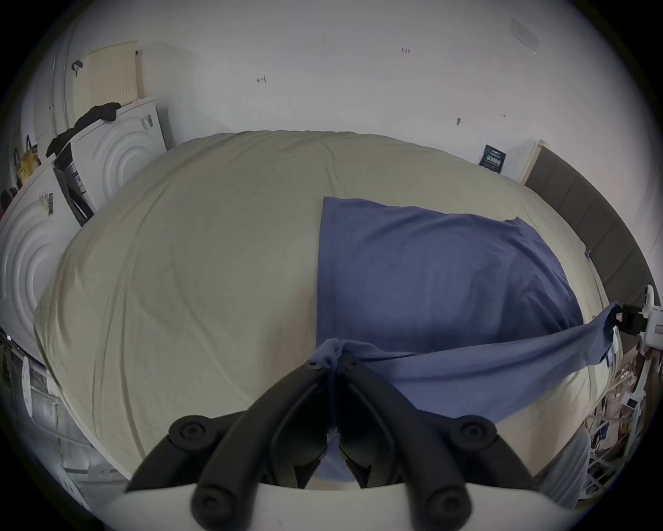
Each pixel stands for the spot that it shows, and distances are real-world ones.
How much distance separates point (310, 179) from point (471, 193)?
0.453 metres

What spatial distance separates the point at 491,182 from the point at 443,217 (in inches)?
21.68

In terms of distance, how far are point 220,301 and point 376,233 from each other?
235mm

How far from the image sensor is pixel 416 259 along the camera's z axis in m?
0.265

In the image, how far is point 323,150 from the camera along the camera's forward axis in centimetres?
52.6

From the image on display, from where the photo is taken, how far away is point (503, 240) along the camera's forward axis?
0.985 ft

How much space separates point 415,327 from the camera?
0.204m

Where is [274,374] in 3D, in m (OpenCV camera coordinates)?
(-0.055, 0.104, 0.165)

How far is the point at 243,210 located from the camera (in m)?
0.317

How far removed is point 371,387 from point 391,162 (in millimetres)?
586

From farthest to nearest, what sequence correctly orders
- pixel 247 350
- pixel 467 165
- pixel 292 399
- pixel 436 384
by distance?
pixel 467 165, pixel 247 350, pixel 436 384, pixel 292 399

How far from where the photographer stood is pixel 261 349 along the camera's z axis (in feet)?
0.589

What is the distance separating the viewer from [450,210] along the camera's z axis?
1.206ft

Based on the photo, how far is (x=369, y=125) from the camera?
0.770m

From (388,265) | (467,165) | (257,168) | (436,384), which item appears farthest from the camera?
(467,165)

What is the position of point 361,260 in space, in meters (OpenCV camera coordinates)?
(0.039, -0.007, 0.258)

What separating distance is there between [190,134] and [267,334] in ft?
4.177

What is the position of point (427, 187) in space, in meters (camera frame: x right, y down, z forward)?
(0.236, -0.193, 0.424)

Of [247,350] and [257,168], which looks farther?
[257,168]

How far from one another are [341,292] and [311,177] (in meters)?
0.290

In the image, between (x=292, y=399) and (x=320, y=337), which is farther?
(x=320, y=337)

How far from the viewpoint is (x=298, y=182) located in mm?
385

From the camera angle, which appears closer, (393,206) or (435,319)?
(435,319)
